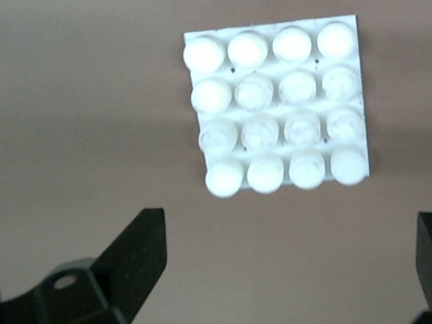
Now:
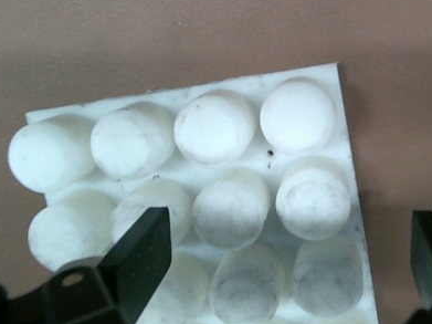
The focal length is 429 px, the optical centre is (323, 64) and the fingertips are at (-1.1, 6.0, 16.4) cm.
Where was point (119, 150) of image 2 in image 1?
[245, 53]
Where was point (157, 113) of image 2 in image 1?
[261, 36]
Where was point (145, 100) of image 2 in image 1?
[251, 29]
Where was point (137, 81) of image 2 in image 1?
[246, 18]
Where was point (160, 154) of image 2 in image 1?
[263, 57]
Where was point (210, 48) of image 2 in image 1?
[288, 3]
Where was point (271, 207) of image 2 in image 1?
[318, 87]
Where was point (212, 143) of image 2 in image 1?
[293, 51]
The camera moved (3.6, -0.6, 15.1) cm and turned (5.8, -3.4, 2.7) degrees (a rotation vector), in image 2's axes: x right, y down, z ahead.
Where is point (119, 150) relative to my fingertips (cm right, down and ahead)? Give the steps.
Same point in image 1: (245, 53)
Lens distortion: small
With the camera's turn undone = (245, 53) rotated by (-5.8, 3.4, -2.7) degrees = (271, 99)
Parallax in x = 271 − 119 = 152 px
Pixels from centre = 271 − 323 = -52 px
Depth = (focal length × move right − pixels from centre × move ahead) ÷ parallax = (429 × 3.6 − (-52) × 15.1) ÷ 152 = (1544.4 − (-785.2)) ÷ 152 = 2329.6 ÷ 152 = 15.3 cm
Right of the camera = (x − centre x) × depth ÷ focal length = (119 − 323) × 15.3 ÷ 429 = -7.3 cm
Down from the camera = (y − centre y) × depth ÷ focal length = (150 − 64) × 15.3 ÷ 429 = 3.1 cm
From the fingertips = (right, down, depth) − fingertips = (-7.3, 3.1, 15.3) − (-1.1, 6.0, 16.4) = (-6.2, -2.9, -1.1) cm
Would closing now pinch that exact spot? no
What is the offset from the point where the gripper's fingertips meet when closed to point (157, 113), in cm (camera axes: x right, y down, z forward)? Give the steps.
Same point in image 1: (261, 36)
Lens distortion: small
With the camera's turn undone = (261, 36) rotated by (-5.8, 3.4, -2.7) degrees = (287, 82)
Parallax in x = 287 − 157 = 130 px
Pixels from centre = 287 − 323 = -36 px
Depth = (focal length × move right − pixels from centre × move ahead) ÷ parallax = (429 × 3.6 − (-36) × 15.1) ÷ 130 = (1544.4 − (-543.6)) ÷ 130 = 2088 ÷ 130 = 16.1 cm
Right of the camera = (x − centre x) × depth ÷ focal length = (157 − 323) × 16.1 ÷ 429 = -6.2 cm
Down from the camera = (y − centre y) × depth ÷ focal length = (113 − 64) × 16.1 ÷ 429 = 1.8 cm
From the fingertips = (right, down, depth) − fingertips = (-6.2, 1.8, 16.1) − (-1.1, 6.0, 16.4) = (-5.1, -4.2, -0.3) cm
Would closing now pinch that exact spot? no
